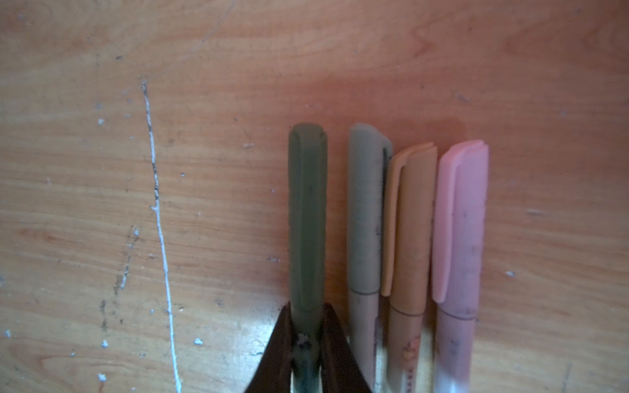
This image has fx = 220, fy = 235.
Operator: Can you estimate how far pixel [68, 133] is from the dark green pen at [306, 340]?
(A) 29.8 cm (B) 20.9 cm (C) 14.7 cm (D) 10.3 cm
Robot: C
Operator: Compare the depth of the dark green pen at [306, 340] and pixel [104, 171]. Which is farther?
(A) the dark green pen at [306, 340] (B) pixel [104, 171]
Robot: B
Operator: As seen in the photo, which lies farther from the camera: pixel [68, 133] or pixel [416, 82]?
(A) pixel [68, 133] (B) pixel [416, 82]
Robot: A
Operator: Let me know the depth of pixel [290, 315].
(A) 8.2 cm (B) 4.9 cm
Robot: A
